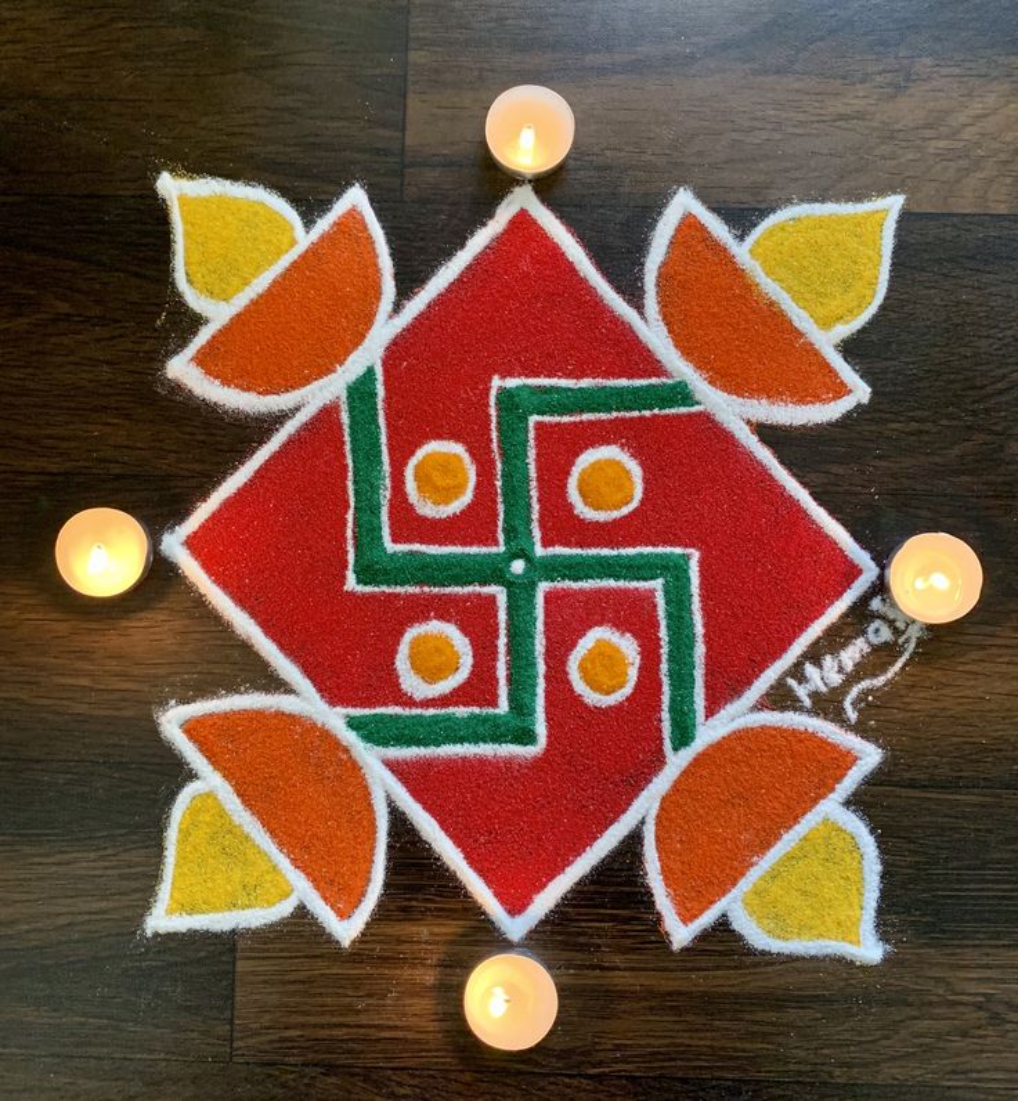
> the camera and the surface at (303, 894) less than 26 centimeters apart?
No.
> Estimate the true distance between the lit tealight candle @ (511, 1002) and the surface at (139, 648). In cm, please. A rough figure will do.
Roughly 20 centimeters in a straight line.
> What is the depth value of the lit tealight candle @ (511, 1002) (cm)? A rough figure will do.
Somewhere near 53 centimeters.
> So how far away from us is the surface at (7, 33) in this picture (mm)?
Estimated at 572 millimeters.
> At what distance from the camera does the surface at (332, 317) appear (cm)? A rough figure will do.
About 56 centimeters from the camera.
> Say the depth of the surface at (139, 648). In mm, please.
It's about 555 millimeters away.
